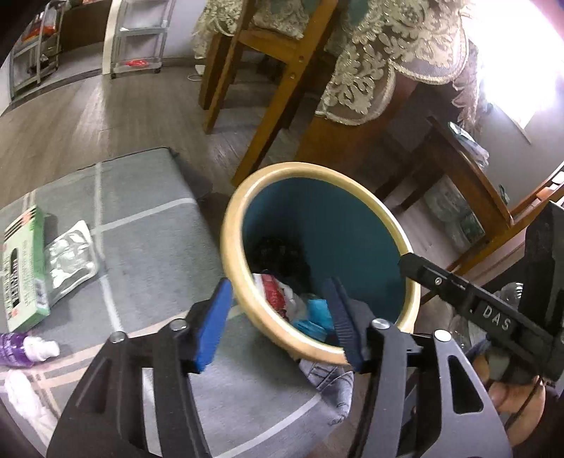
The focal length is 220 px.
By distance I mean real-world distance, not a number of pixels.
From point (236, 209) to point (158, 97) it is 38.3 in.
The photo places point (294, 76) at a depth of 13.6 in.
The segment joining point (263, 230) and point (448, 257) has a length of 39.9 in.
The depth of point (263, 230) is 14.2 in.
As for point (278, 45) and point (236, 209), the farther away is point (278, 45).
